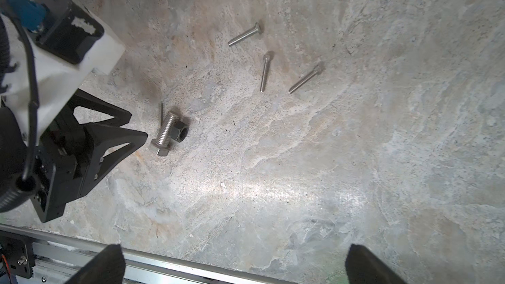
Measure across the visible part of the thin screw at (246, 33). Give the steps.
Real span ≈ 3.5 cm
Endpoints: (229, 41), (260, 27)
Span in pixels = sqrt((260 - 229)^2 + (41 - 27)^2) = 34 px
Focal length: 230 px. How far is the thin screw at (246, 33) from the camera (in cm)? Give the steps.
Depth = focal length * real span / span in pixels = 230 * 3.5 / 34 = 23.7 cm
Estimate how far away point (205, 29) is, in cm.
25.4
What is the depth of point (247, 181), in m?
0.260
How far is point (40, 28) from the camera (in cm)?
14.3
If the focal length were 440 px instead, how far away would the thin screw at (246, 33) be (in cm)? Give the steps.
Depth = focal length * real span / span in pixels = 440 * 3.5 / 34 = 45.3 cm
